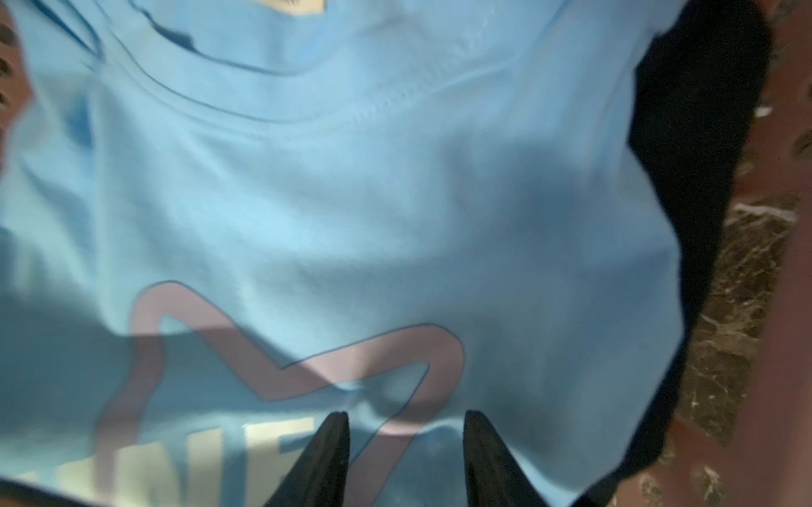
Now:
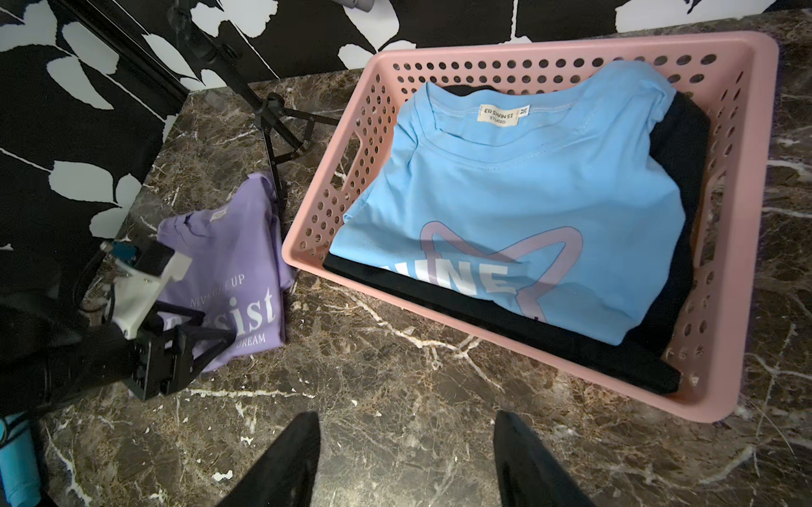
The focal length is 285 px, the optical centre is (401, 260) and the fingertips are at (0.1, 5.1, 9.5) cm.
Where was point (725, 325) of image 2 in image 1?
out of view
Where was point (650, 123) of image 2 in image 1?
[641, 40]
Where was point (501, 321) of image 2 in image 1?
out of view
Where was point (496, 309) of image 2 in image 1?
out of view
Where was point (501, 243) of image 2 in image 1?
[313, 342]
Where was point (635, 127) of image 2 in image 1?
[603, 50]
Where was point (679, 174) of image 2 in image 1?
[683, 198]
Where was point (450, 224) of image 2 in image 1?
[205, 286]
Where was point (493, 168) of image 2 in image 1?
[284, 136]
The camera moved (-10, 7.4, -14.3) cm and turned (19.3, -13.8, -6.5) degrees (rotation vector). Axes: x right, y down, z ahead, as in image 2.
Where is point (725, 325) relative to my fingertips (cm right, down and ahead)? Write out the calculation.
In image 1: out of view, so can't triangulate
Depth ≈ 15.8 cm
Right of the camera ≈ 18.1 cm
Down from the camera ≈ 3.4 cm
Offset = (right, down, depth) - fingertips = (18.1, 3.4, 15.8) - (0.1, 5.1, 9.5) = (18.0, -1.7, 6.3) cm
Is that point where the fingertips would close? no
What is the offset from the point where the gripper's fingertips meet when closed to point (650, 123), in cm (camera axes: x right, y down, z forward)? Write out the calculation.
In image 1: (641, 40)
Lens distortion: small
Without the rotation = (641, 40) rotated by (-19.3, 13.8, 6.5) degrees = (746, 162)
Shift in x = 746 - 650 = 96 px
Pixels from centre = 746 - 401 = 345 px
Depth = (focal length * move right - pixels from centre * move ahead) / shift = (285 * (-10) - 345 * (-14.3)) / 96 = (-2850 - (-4933.5)) / 96 = 2083.5 / 96 = 21.7 cm
Right of the camera ≈ 19.0 cm
Down from the camera ≈ -9.8 cm
Offset = (right, down, depth) - fingertips = (19.0, -9.8, 21.7) - (0.1, 5.1, 9.5) = (18.9, -14.9, 12.2) cm
Is that point where the fingertips would close? no
